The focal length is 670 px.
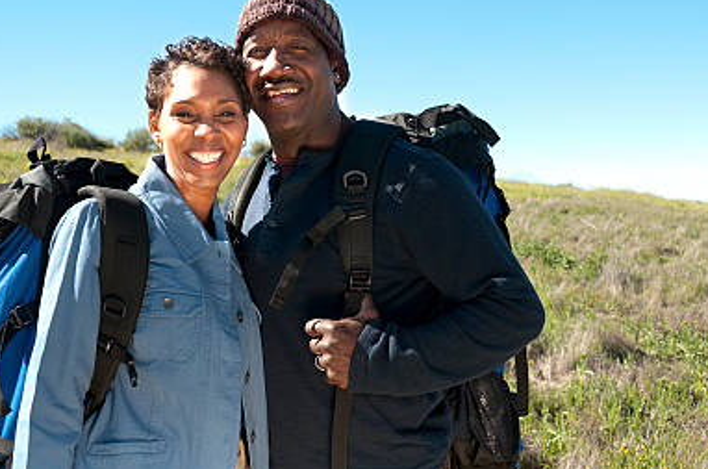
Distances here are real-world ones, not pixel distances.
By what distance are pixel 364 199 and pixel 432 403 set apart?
0.74m

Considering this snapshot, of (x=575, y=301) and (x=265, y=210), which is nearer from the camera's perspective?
(x=265, y=210)

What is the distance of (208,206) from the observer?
222 cm

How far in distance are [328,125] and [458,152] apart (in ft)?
1.67

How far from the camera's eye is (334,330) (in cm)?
201

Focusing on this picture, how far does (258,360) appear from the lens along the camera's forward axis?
212cm

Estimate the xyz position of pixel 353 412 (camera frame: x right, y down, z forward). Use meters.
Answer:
(0.00, 0.58, 2.15)

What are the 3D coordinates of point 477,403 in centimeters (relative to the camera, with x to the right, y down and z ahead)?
(45, 61, 239)

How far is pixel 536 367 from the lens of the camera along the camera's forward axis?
22.2 feet

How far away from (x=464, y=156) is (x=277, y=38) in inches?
31.8

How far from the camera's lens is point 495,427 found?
7.72 feet

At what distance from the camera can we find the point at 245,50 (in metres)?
2.44

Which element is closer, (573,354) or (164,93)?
(164,93)

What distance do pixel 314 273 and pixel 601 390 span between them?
4689mm

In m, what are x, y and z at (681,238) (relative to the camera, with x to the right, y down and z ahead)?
(7.76, 0.09, 15.59)

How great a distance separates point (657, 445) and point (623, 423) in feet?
2.11

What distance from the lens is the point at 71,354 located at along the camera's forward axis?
1.72 meters

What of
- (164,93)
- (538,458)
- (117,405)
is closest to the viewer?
(117,405)

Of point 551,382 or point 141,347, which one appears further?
point 551,382

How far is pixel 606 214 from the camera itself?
19.7 m

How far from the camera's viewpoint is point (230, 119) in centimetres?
216

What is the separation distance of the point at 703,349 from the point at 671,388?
1.33 m

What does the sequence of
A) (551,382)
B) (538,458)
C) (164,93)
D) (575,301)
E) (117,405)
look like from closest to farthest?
(117,405), (164,93), (538,458), (551,382), (575,301)
